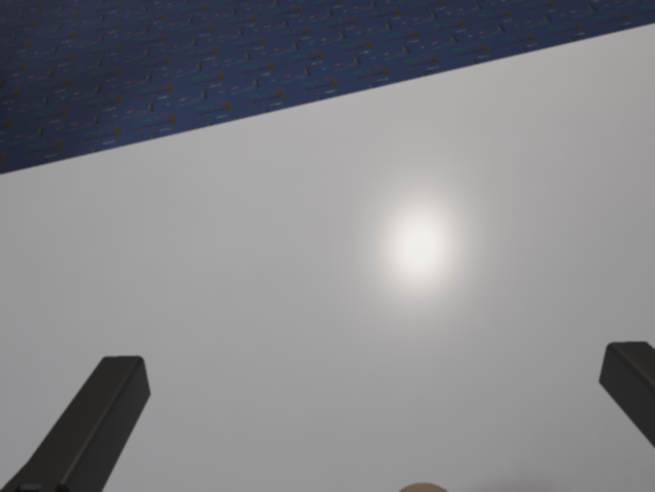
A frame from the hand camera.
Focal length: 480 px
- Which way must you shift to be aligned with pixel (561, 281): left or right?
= right
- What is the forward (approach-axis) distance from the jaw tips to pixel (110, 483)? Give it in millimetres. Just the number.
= 100
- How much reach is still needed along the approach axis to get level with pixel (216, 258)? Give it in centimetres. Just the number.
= 22.0
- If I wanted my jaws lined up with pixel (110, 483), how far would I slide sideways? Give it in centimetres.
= 12.2 to the left
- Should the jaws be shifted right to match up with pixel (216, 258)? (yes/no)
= no
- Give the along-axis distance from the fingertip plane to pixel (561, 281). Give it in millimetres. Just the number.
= 181
